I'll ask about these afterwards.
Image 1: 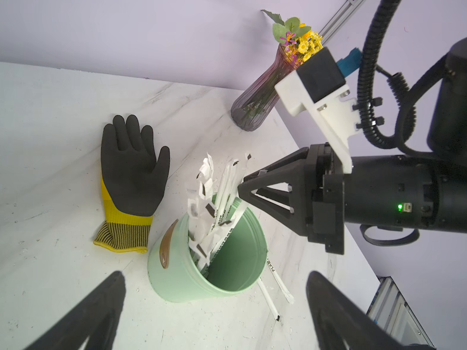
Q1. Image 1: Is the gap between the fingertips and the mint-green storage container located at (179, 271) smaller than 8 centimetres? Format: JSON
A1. {"value": false}

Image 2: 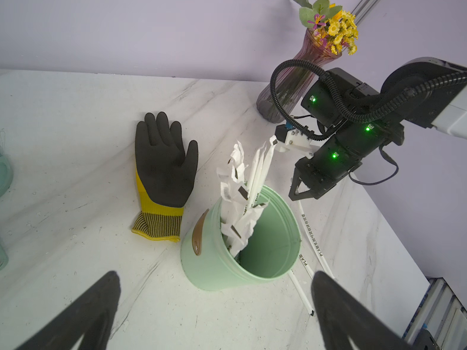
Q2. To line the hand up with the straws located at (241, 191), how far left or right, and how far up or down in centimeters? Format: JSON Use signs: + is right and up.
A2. {"right_cm": 1.8, "up_cm": 0.6}

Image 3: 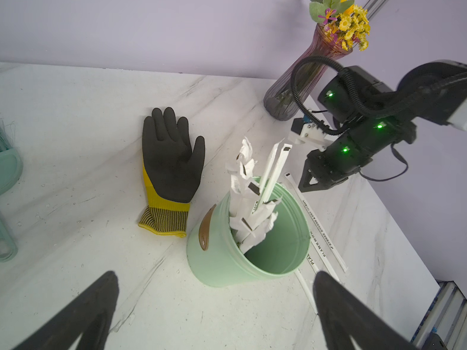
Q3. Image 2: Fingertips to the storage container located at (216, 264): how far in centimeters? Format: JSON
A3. {"value_cm": 13.2}

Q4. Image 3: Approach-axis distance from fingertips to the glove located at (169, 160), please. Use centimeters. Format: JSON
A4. {"value_cm": 26.9}

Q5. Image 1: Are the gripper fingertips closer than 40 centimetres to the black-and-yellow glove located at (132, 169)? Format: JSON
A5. {"value": true}

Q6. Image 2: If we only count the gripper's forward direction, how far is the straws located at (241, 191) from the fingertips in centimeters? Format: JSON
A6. {"value_cm": 6.5}

